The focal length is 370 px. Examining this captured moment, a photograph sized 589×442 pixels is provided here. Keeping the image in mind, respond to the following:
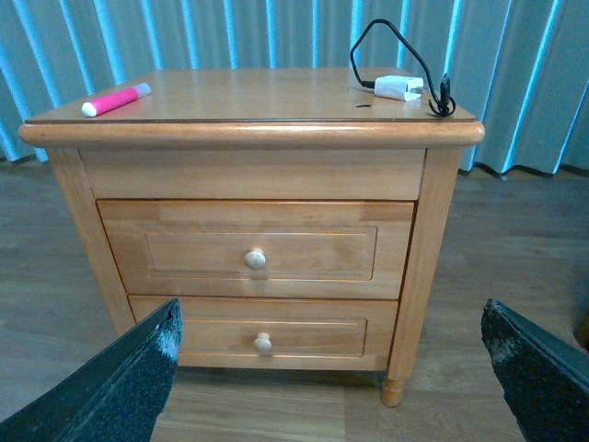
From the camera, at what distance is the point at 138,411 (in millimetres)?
77

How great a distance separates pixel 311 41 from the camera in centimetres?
126.0

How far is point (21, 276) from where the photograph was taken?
3.086ft

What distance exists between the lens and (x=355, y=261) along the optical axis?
1.493 ft

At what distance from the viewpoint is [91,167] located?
405 mm

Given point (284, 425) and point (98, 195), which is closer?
point (98, 195)

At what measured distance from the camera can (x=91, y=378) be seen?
68mm

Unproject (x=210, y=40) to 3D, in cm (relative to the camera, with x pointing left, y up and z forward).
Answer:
(29.3, 64.0, 125.7)

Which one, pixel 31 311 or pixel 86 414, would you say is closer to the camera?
pixel 86 414

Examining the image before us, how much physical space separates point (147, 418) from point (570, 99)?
5.284 ft

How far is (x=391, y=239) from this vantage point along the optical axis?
0.436 m

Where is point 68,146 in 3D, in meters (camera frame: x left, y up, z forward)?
(0.241, 0.084, 0.387)

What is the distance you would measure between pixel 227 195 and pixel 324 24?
105.7 cm

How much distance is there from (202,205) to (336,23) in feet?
3.504

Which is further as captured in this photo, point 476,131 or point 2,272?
point 2,272

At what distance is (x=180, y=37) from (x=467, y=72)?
100.5 cm

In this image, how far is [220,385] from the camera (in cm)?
66.5

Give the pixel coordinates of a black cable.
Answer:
(422, 63)
